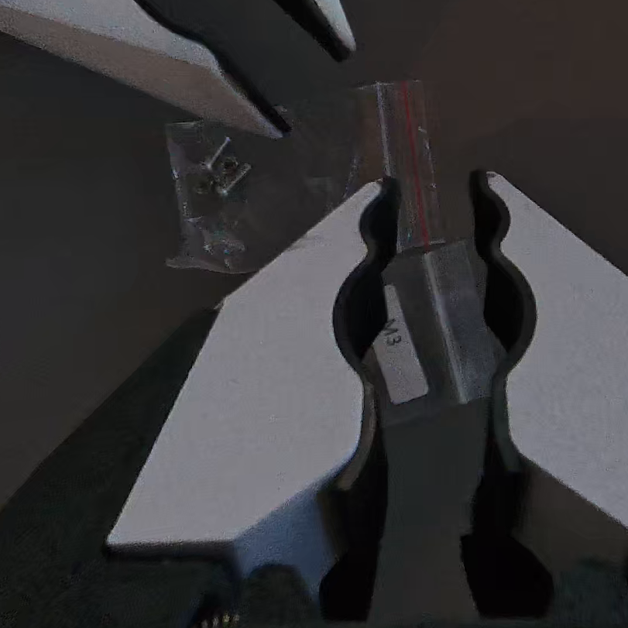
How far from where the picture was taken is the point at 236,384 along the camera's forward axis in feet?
0.287

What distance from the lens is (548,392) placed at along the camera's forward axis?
0.254 ft

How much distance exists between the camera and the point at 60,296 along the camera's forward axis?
0.194 m

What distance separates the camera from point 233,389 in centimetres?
8.7

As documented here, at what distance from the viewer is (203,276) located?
0.182m

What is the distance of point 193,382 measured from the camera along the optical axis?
0.292ft

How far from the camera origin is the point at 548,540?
7.0cm

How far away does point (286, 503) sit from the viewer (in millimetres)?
72
